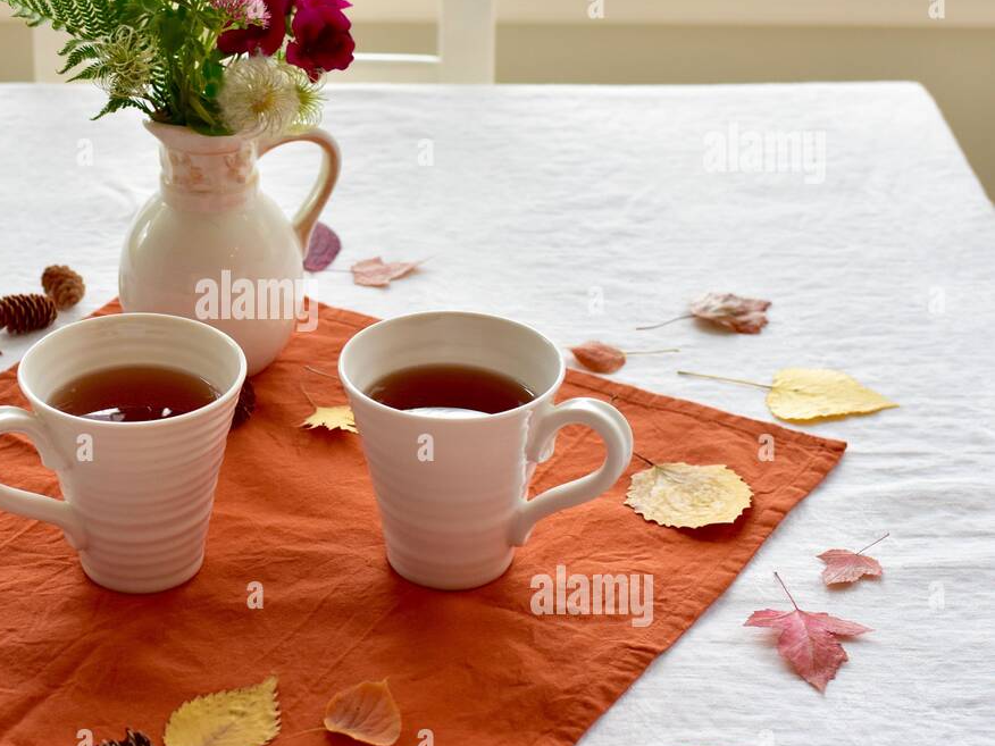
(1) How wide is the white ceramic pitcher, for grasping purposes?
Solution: 11.7 cm
